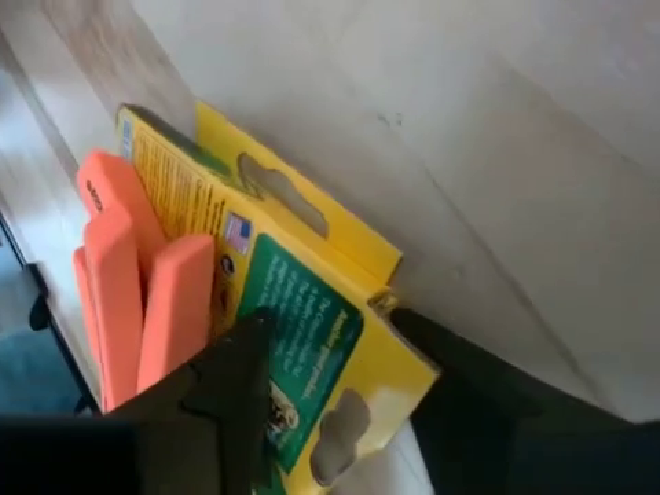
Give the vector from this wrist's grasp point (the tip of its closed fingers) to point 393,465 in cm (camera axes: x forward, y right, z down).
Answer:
(1.6, 1.6, 4.2)

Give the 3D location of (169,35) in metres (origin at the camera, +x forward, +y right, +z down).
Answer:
(0.137, -0.051, -0.067)

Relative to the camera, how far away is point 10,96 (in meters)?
0.24

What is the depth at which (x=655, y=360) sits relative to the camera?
0.264 ft

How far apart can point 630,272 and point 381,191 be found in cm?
4.9

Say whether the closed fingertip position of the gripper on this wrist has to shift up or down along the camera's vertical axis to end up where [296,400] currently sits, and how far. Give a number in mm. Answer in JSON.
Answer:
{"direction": "down", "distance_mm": 19}

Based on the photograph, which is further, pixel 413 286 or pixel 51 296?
pixel 51 296

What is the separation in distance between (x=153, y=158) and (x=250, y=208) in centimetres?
3.9

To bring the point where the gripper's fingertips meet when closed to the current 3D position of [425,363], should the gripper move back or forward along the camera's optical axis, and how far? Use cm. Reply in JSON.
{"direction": "back", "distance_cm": 2.6}

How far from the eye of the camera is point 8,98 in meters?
0.24

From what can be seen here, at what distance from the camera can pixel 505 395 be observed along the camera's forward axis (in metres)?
0.07

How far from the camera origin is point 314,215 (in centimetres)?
10.3

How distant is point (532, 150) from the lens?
0.08m

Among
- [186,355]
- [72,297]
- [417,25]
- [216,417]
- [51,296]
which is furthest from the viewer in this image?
[51,296]

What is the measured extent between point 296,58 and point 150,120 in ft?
0.15

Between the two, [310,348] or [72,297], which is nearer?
[310,348]

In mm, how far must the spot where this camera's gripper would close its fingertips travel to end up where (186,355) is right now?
39

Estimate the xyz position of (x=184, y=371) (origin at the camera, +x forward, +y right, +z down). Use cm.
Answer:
(7.0, -2.3, 2.0)

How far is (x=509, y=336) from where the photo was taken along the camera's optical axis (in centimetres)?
9.5

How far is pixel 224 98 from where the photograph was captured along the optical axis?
0.13m

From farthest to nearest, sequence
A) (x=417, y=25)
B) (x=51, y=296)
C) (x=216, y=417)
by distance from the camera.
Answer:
1. (x=51, y=296)
2. (x=417, y=25)
3. (x=216, y=417)

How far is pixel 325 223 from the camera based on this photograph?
4.01 inches

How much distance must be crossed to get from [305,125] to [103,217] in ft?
0.19

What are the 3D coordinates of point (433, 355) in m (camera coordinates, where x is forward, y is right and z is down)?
(0.082, 0.018, 0.019)

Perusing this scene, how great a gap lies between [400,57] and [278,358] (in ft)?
0.24

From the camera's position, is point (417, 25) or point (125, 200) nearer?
point (417, 25)

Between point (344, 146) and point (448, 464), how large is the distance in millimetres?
70
